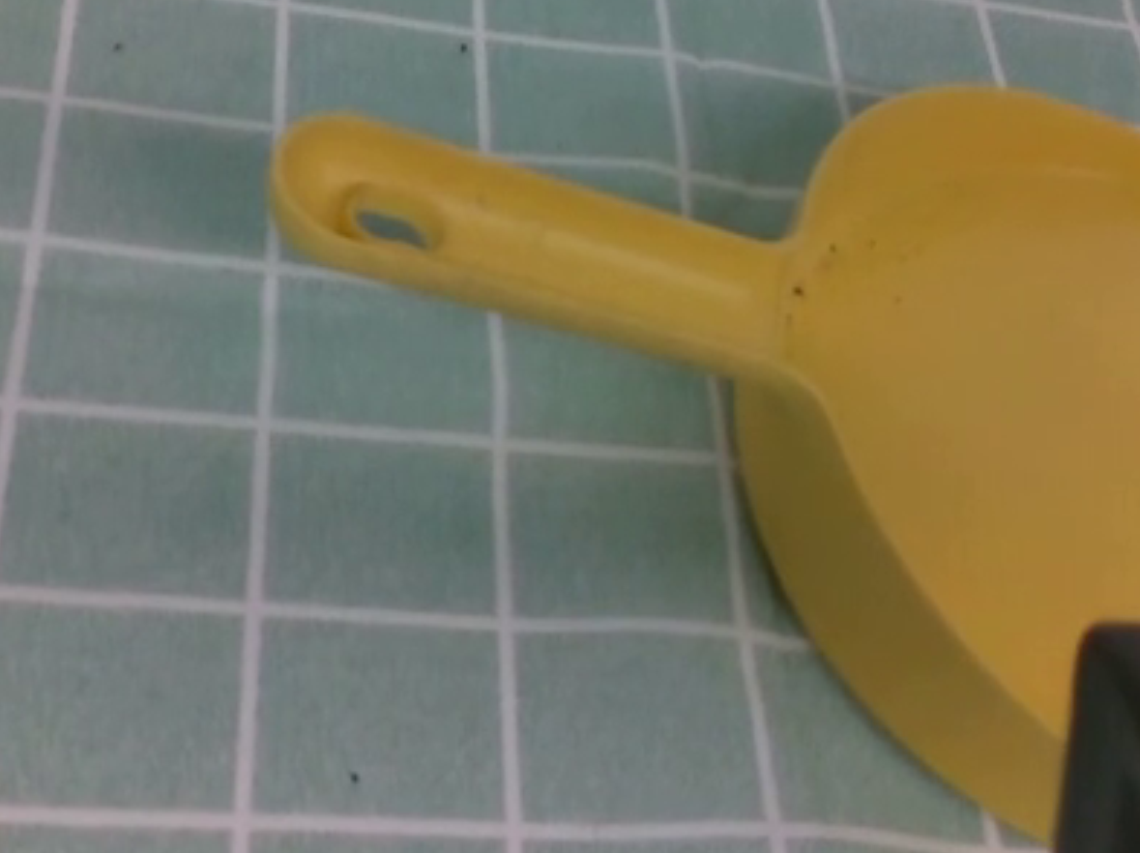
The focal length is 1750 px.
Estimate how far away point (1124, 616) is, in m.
0.388
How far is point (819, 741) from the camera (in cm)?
35.5
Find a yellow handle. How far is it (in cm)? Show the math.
Location: (404, 210)
Opposite edges: (508, 312), (548, 179)
Size in the image = √((548 - 508)² + (312 - 179)²) = 139 px
Physical size ≈ 2.8 cm
Distance = focal length · physical size / size in the image = 1750 · 2.8 / 139 = 35.3 cm
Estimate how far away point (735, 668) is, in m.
0.360
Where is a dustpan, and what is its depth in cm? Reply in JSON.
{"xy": [1031, 422], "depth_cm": 41.5}
